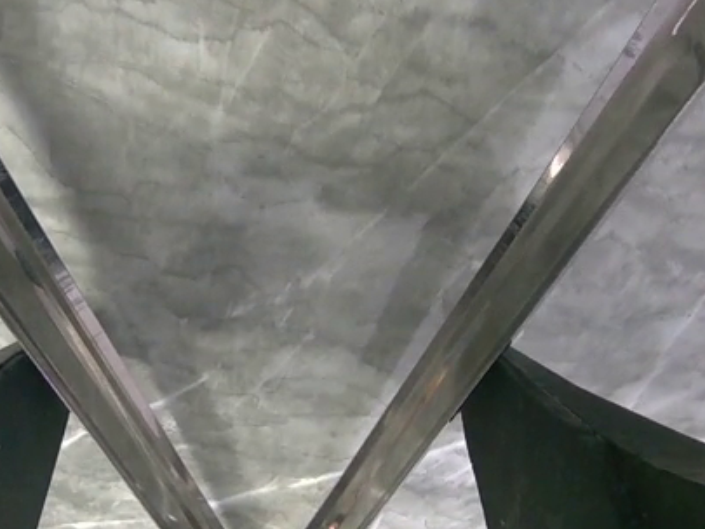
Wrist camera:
Depth check: is the spot at pixel <528, 305> in front of the spot at pixel <249, 331> from the camera's point of view?

Yes.

Quick sanity check: the spot at pixel <624, 185> more than 62 millimetres out from the camera?

Yes.

How far away from the viewer does the spot at pixel <174, 164> sit?

Maybe 122 millimetres.

Distance of the spot at pixel <230, 289> relative to the spot at pixel <528, 305>?

About 60 millimetres apart.

What is the depth value of the spot at pixel <547, 333>?

152 millimetres from the camera.

Need depth of the spot at pixel <230, 289> from the camera.

About 142 millimetres.

More than 53 millimetres between the camera and the spot at pixel <312, 58>?

Yes.

